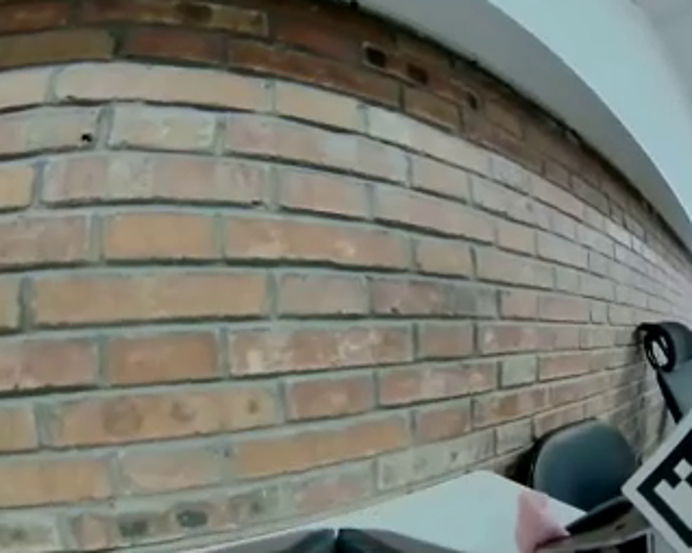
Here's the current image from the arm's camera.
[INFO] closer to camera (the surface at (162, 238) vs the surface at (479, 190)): the surface at (162, 238)
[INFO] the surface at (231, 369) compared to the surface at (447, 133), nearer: the surface at (231, 369)
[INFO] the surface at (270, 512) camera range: 293 millimeters
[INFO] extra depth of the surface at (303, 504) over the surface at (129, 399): 55 millimeters
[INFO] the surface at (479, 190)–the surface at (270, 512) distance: 551 millimeters
